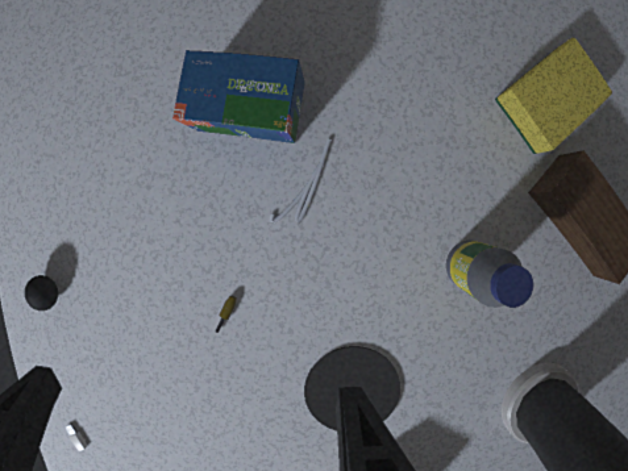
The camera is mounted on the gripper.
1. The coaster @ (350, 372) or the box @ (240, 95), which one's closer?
The box is nearer the lens.
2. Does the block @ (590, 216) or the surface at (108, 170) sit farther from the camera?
I think the surface at (108, 170).
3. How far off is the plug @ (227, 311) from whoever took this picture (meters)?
I'd say 0.388 m.
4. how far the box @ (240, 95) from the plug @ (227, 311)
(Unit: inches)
I get 7.8 in.
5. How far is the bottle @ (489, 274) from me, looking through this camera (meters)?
Maybe 0.292 m.
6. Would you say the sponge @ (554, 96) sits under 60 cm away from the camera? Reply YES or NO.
YES
